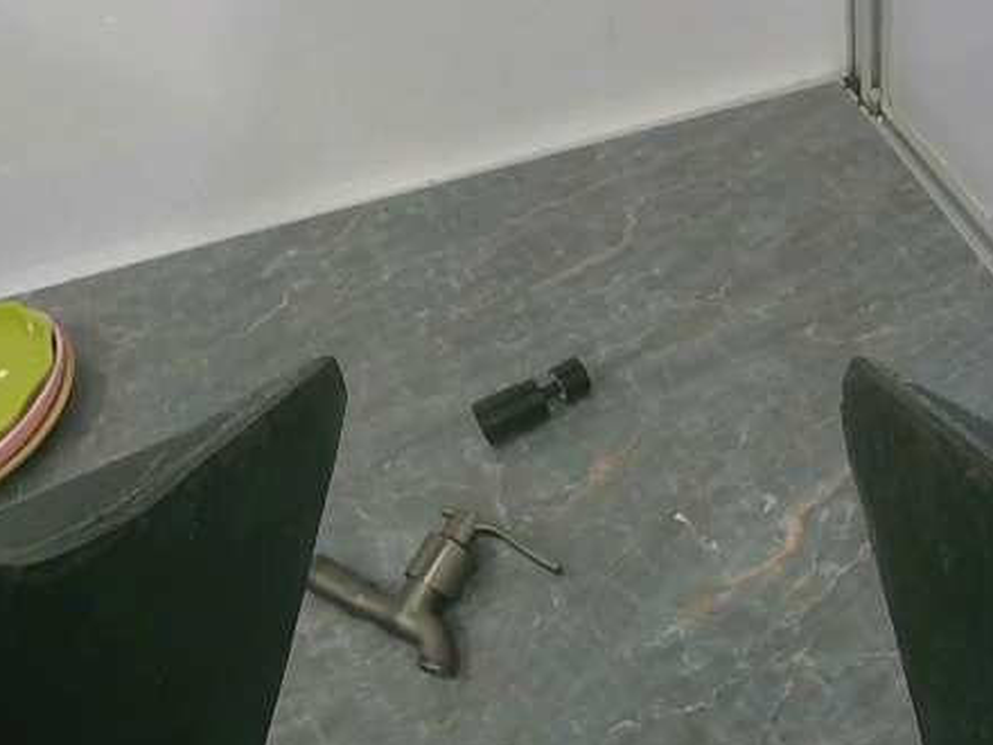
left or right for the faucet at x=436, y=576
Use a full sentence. To grasp the faucet at x=436, y=576, the jaws have to slide left.
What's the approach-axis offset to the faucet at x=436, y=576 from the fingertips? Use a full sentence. The gripper's remaining advance to be level with the faucet at x=436, y=576 is 83 millimetres.
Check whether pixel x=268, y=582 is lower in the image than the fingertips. Yes.
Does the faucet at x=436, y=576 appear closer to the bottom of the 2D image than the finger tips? Yes.
